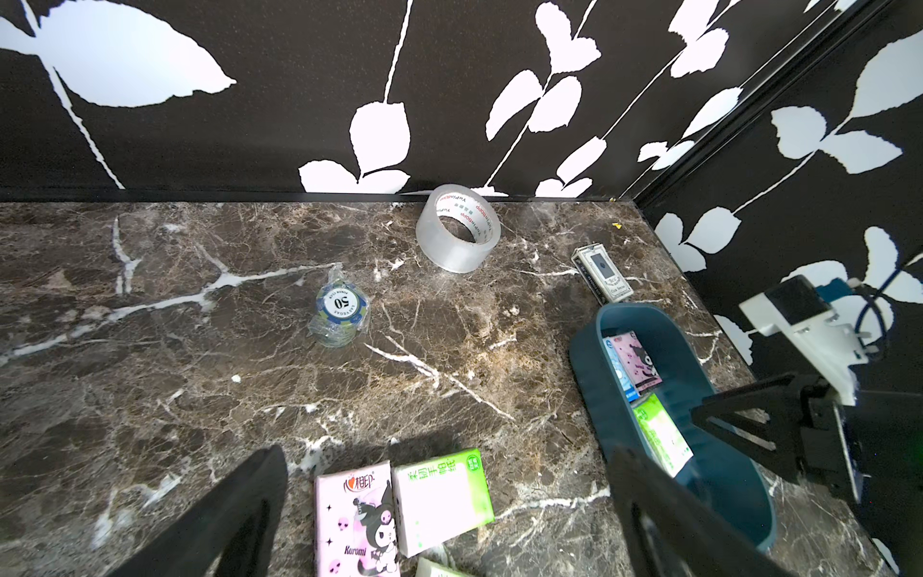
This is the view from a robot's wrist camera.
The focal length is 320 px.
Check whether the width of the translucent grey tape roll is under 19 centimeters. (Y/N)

Y

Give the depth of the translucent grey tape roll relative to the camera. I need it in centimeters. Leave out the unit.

42.4

